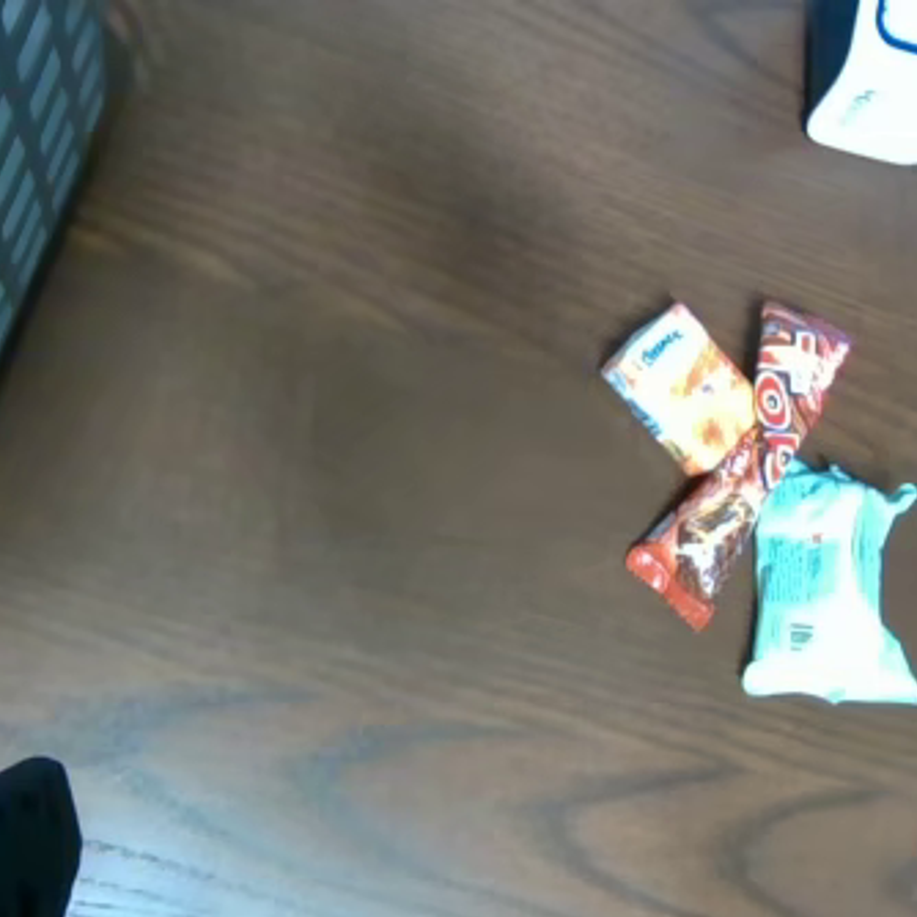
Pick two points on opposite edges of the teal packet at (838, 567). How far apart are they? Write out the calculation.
Actual size ≈ 11.9 cm
Edges: (829, 701), (845, 476)
Size in the image = √((845 − 829)² + (701 − 476)²) = 226 px
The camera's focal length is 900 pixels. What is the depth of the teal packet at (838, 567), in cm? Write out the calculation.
Distance = focal length × actual size / size in the image = 900 × 11.9 / 226 = 47.4 cm
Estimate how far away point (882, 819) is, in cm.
46.1
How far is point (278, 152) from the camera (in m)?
0.448
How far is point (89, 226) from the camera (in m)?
0.418
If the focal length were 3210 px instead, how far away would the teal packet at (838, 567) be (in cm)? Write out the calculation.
Distance = focal length × actual size / size in the image = 3210 × 11.9 / 226 = 169.0 cm
